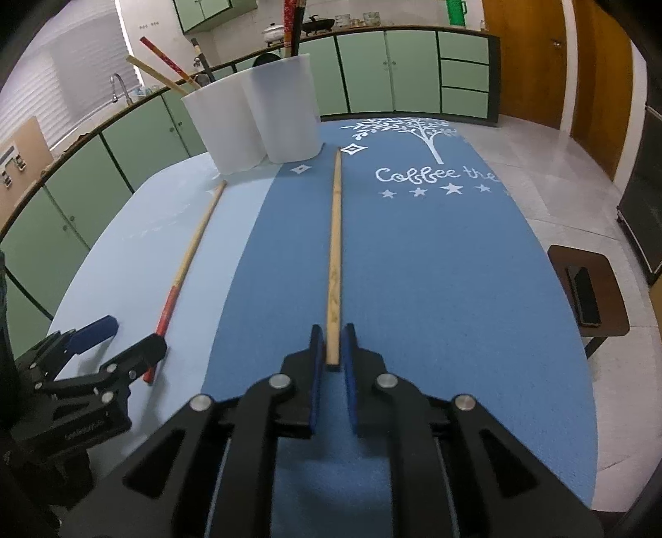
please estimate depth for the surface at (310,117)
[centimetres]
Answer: 24.1 centimetres
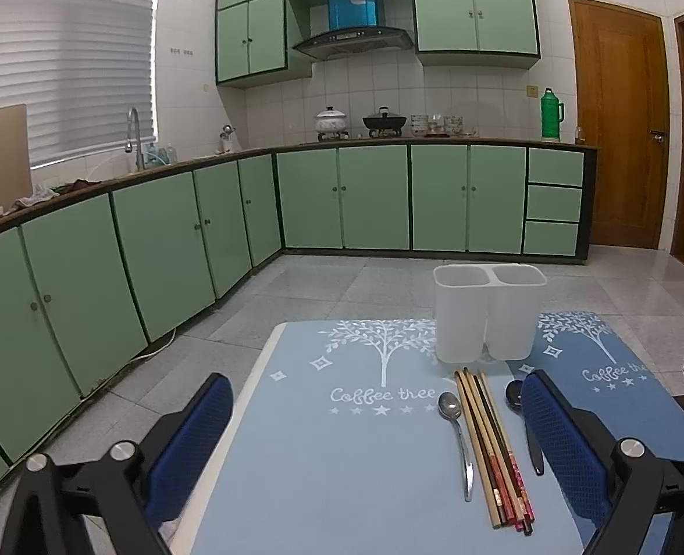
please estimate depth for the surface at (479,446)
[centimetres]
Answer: 33.0 centimetres
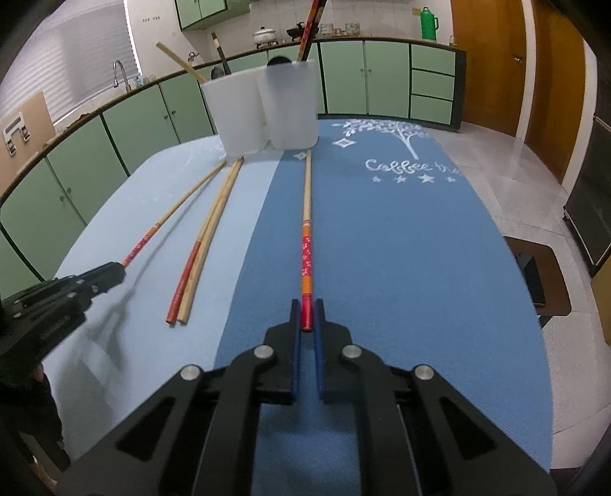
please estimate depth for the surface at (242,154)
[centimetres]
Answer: 31.8 centimetres
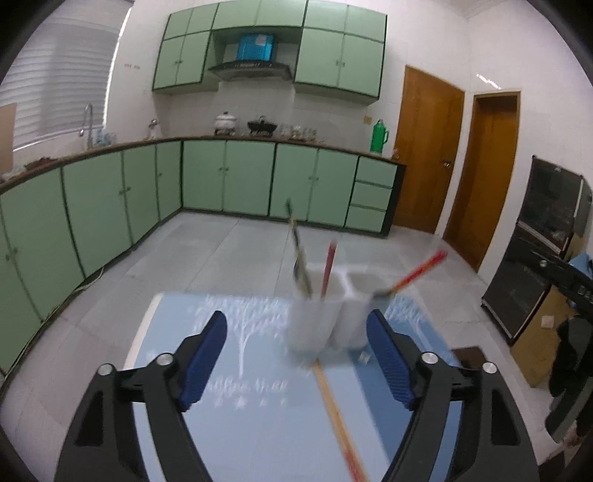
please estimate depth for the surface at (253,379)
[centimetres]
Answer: 29.1 centimetres
